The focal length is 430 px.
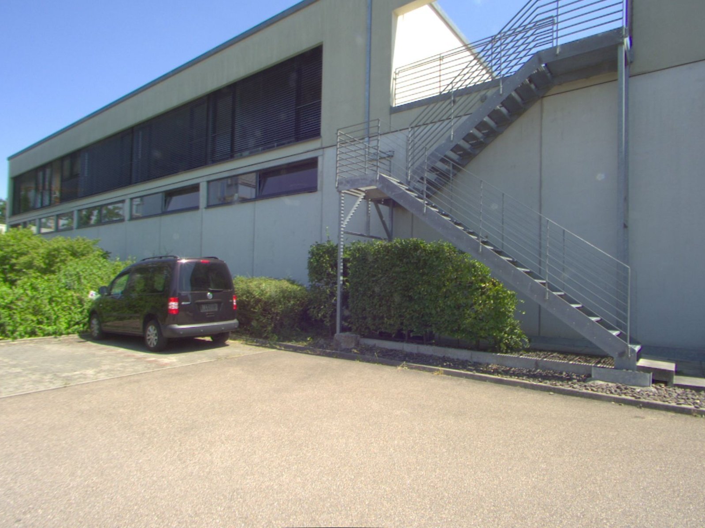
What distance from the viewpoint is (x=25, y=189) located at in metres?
28.2

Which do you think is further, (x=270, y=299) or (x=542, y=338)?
(x=270, y=299)

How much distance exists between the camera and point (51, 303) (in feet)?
33.8

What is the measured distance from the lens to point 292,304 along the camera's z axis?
384 inches

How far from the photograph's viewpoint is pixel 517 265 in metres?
7.83

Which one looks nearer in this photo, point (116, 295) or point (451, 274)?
point (451, 274)

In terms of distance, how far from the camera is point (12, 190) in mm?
29358

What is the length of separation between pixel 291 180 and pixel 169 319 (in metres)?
9.00

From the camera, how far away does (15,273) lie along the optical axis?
1950cm

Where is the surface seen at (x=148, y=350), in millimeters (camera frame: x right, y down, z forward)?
(-4063, 1659, 8424)

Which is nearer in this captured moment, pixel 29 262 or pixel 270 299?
pixel 270 299

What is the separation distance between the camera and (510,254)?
24.7 feet

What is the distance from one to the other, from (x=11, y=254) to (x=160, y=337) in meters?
17.0

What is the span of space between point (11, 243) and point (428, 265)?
2136cm

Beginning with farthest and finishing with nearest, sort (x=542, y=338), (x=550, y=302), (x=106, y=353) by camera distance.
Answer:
(x=542, y=338) → (x=106, y=353) → (x=550, y=302)

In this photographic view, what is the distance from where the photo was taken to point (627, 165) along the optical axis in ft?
24.2

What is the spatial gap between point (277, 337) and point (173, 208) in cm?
1413

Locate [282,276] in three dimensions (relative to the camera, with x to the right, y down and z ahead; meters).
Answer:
(-2.14, 0.36, 13.09)

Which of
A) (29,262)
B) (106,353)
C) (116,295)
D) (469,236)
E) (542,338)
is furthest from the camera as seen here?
(29,262)

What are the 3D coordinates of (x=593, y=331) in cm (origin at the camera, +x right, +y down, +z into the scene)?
(339, 91, 624)

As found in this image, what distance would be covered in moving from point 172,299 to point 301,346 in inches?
106

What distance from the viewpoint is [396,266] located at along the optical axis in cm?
824

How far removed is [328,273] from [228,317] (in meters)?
2.29
